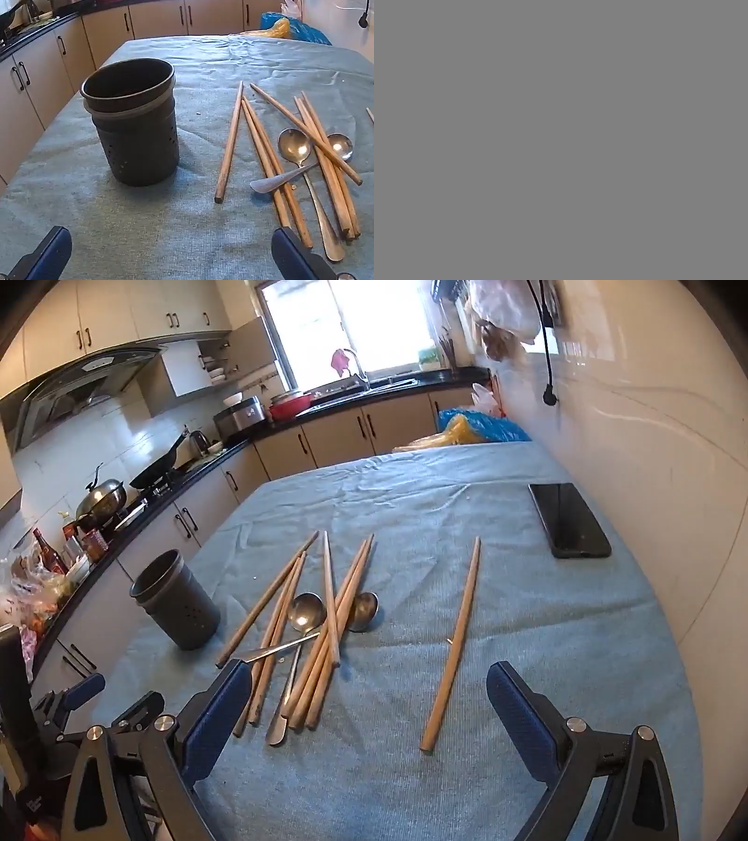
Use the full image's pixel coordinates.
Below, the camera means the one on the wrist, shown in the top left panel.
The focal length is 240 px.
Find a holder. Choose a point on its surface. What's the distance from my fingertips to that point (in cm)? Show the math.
Where the fingertips would meet: at (171, 221), depth ≈ 13.1 cm
Holder: at (131, 122), depth ≈ 18.2 cm
Forward = object depth − fingertip depth = 18.2 − 13.1 = 5.1 cm
Right of the fingertips ≈ -3.1 cm
Down from the fingertips ≈ -6.3 cm
Straight-line distance = √(forward² + right² + down²) = √(5.1² + (-3.1)² + (-6.3)²) = 8.7 cm
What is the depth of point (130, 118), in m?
0.179
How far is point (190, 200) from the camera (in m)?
0.215
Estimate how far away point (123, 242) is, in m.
0.189
